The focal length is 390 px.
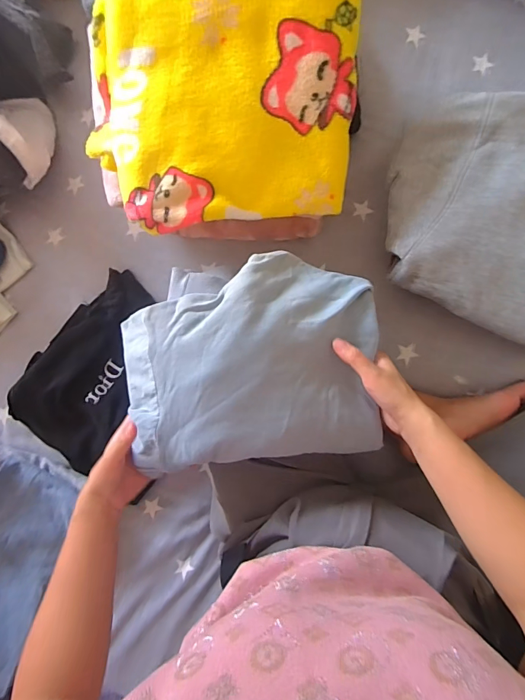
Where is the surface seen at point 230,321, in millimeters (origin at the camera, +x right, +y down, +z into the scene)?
(-34, -30, 416)

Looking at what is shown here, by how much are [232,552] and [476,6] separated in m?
0.813

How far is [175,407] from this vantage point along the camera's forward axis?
43.8 centimetres

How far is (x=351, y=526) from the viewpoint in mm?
429

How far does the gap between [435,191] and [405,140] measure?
3.36 inches

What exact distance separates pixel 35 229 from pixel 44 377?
9.54 inches

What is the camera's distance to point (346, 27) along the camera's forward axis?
42.2cm

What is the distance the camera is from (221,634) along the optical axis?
266 mm

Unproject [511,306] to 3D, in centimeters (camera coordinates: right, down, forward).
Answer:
(30.4, -5.3, 47.6)

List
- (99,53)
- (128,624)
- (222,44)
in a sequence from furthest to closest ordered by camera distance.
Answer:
(128,624)
(99,53)
(222,44)

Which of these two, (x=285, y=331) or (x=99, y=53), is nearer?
(x=285, y=331)

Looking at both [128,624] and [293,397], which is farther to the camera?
[128,624]

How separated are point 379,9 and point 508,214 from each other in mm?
392

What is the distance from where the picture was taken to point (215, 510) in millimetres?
587

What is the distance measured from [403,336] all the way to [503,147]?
26.1 centimetres

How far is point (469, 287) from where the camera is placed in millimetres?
472

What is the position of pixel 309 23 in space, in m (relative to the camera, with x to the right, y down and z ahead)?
(0.049, -0.342, 0.408)

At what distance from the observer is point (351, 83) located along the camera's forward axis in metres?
0.438

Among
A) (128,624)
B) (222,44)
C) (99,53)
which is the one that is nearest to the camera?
(222,44)

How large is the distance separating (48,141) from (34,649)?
2.169 feet

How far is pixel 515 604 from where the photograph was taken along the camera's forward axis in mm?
351

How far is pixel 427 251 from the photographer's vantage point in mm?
468
